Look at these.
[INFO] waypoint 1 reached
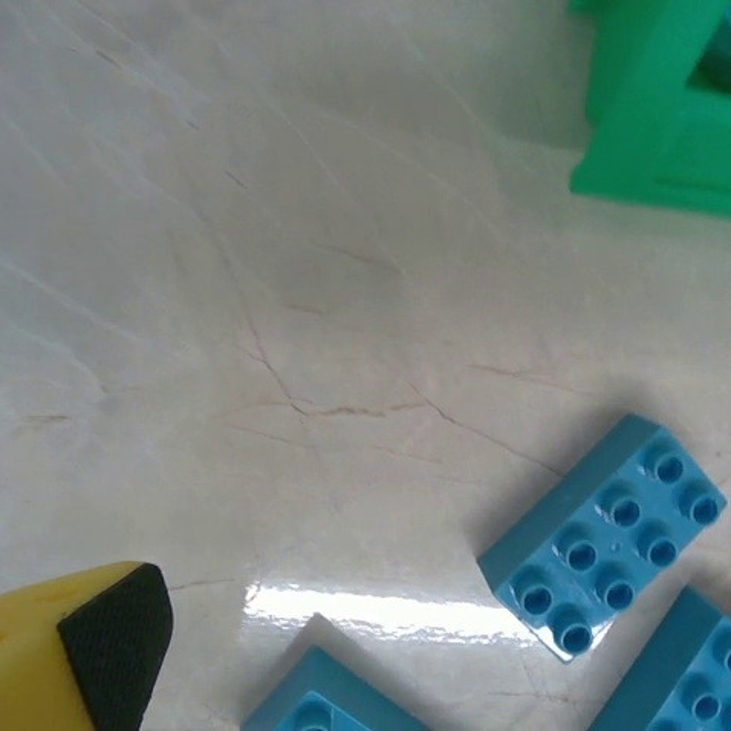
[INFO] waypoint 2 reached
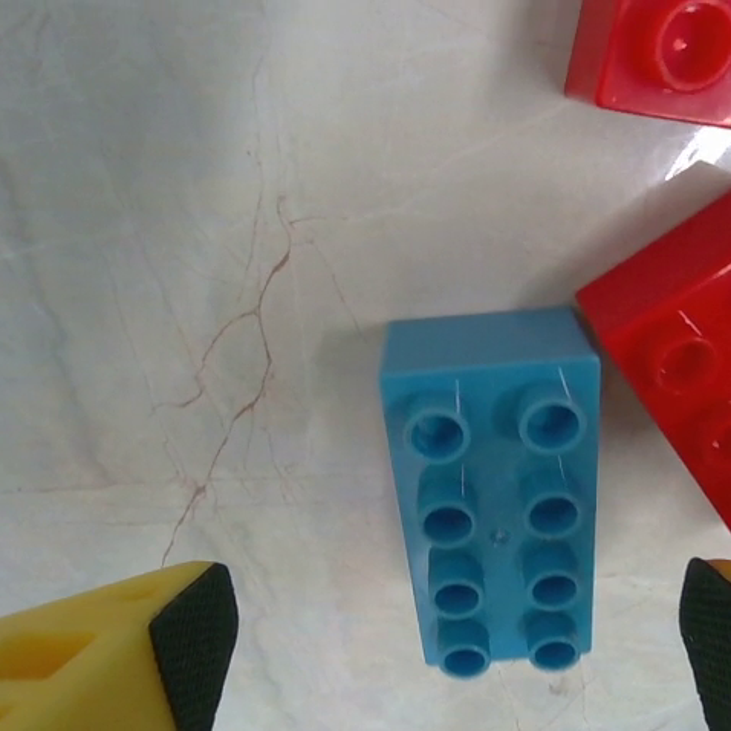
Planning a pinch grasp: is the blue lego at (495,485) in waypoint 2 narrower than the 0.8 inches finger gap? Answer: Nope
